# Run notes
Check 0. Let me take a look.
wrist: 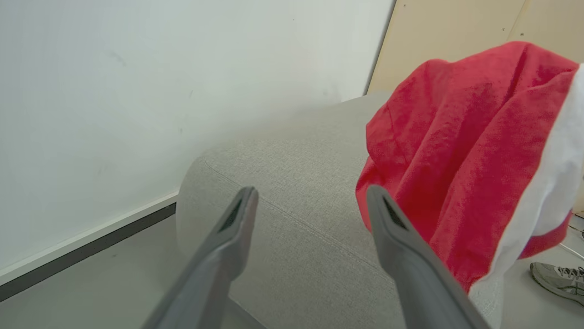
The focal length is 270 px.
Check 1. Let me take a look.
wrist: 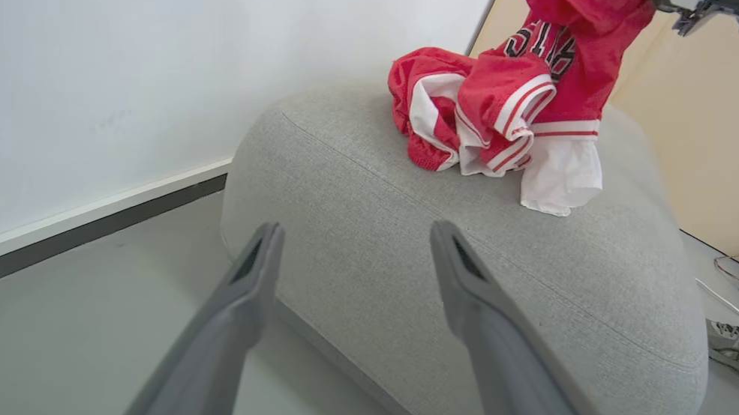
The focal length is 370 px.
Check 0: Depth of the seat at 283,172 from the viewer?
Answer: The seat at 283,172 sits about 18 inches away.
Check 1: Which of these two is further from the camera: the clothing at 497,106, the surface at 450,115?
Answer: Probably the surface at 450,115.
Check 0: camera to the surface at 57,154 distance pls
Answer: Approximately 20 inches.
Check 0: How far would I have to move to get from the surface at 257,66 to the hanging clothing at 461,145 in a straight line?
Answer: My estimate is 29 inches.
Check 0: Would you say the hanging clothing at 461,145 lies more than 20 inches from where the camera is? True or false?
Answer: False
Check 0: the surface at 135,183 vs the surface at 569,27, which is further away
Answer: It's the surface at 569,27.
